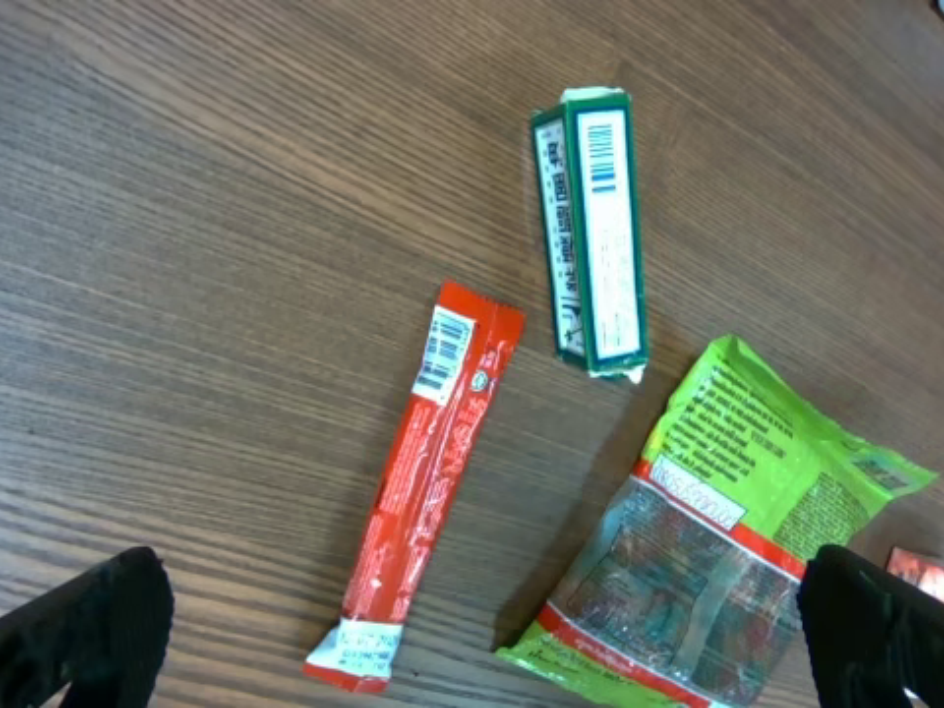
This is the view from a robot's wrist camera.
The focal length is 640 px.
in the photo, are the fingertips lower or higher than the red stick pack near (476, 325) The fingertips are lower in the photo.
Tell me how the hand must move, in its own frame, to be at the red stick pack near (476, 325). You'd move 5 mm to the left, 22 mm down and 148 mm forward.
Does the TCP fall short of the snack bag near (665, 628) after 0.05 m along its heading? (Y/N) Y
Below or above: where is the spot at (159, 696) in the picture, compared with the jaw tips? The spot at (159, 696) appears below the jaw tips in the picture.
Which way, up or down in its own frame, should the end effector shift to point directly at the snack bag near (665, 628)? In the end effector's frame, the vertical direction toward the snack bag near (665, 628) is down.
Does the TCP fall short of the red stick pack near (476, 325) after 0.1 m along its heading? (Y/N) Y
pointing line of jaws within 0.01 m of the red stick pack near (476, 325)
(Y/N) N
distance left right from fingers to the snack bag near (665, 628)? It comes to 75 mm to the right.
